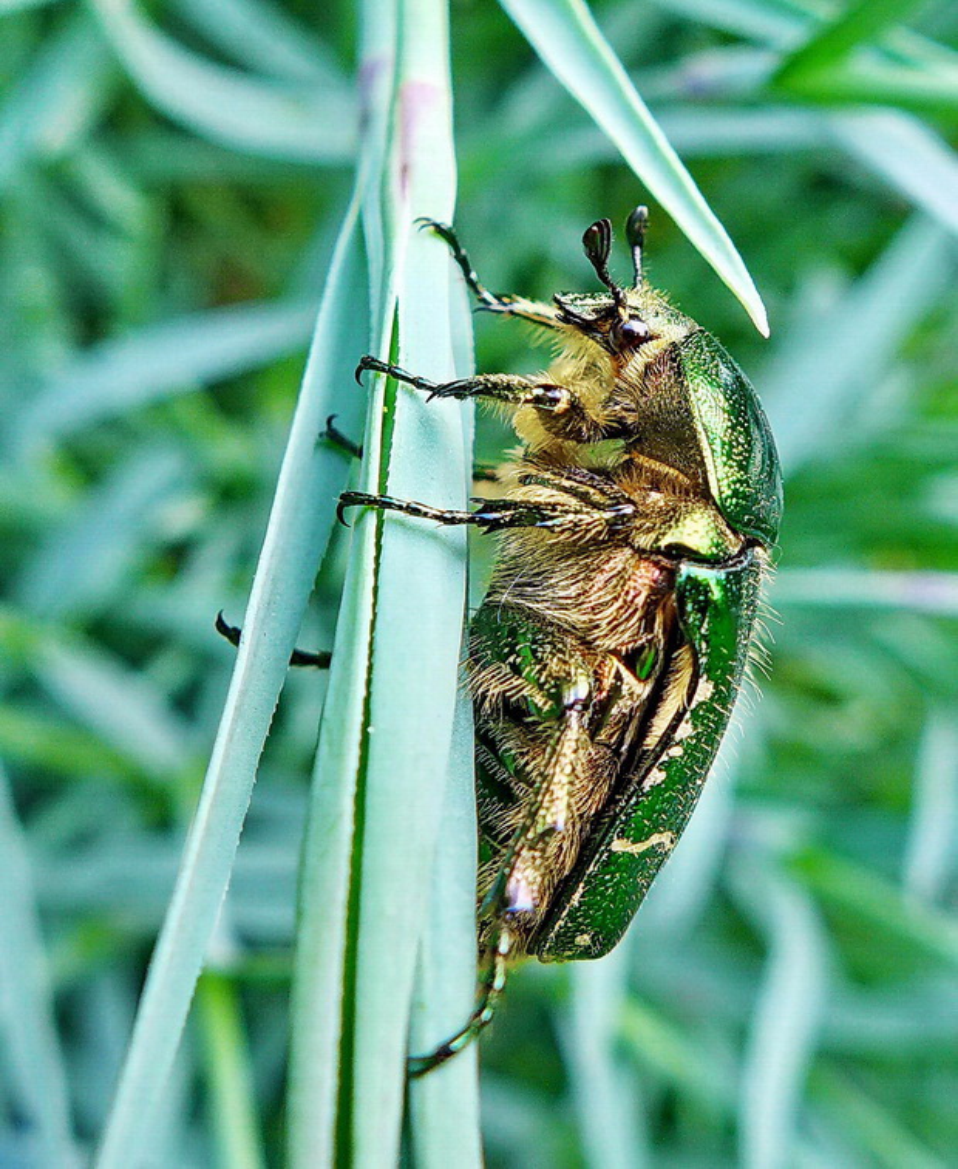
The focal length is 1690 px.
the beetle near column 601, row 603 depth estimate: 1.7 inches
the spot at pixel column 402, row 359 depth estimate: 1.3 inches
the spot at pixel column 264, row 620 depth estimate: 1.3 inches
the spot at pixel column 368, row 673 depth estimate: 1.3 inches
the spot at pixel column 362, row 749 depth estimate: 1.3 inches
